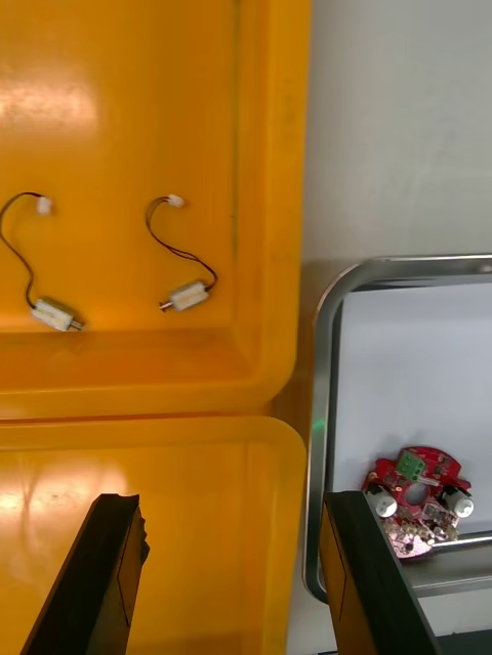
the spot at column 303, row 35 range from camera:
149 mm
measured depth of the spot at column 445, row 36:
217 mm
depth reading for the spot at column 155, row 175:
219 mm
which farther the spot at column 68, row 349 vs the spot at column 16, row 604:
the spot at column 16, row 604
estimated depth of the spot at column 475, row 508:
318 mm
range to the spot at column 28, row 323:
234 mm
